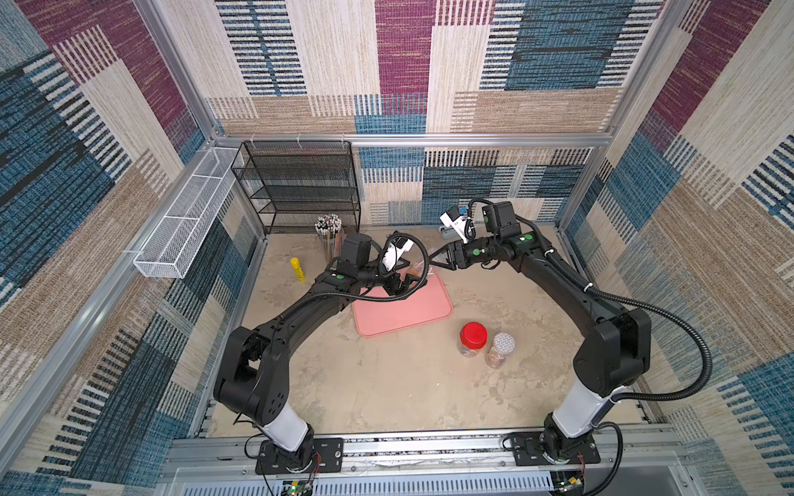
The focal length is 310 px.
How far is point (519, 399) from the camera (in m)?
0.832
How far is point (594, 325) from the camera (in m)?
0.481
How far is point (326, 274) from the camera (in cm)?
66.5
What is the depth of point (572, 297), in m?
0.523
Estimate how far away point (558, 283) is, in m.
0.546
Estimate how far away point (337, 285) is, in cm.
63.4
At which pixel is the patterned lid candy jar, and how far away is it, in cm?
(504, 344), 80.5 cm
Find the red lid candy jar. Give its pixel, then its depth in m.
(474, 335), 0.851 m
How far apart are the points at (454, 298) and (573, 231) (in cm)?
57.0
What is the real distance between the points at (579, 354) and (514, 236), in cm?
26.8
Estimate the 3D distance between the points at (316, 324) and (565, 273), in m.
0.452
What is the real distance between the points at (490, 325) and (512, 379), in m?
0.164
